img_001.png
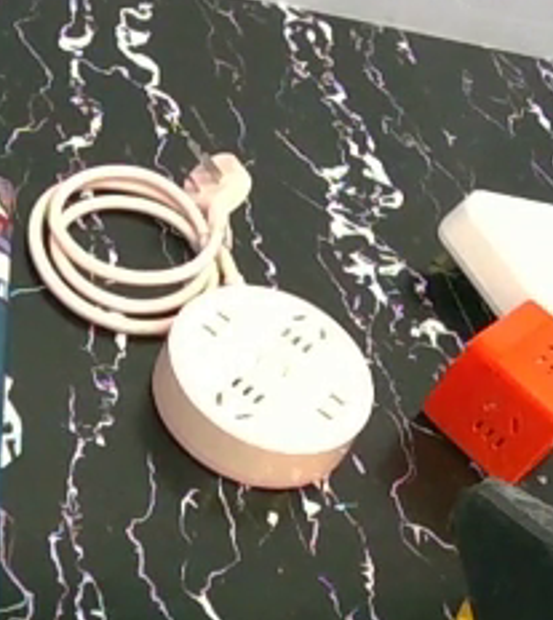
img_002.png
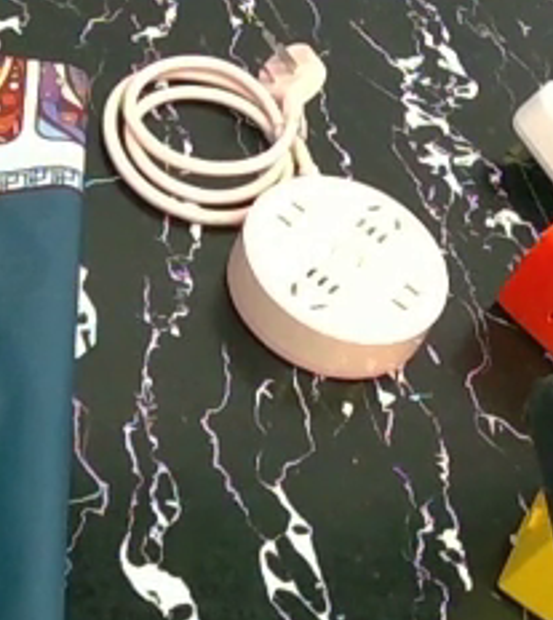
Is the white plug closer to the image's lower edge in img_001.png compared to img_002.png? yes
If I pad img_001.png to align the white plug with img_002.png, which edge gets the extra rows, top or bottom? bottom
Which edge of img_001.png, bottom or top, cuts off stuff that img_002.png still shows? bottom
